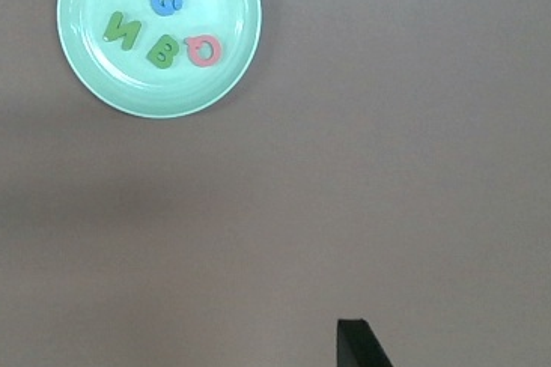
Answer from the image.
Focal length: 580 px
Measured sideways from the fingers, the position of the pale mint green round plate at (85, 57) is 0.103 metres to the left.
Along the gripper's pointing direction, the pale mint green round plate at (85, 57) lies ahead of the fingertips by 0.430 metres.
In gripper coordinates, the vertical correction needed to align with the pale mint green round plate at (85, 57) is 0.072 metres up.
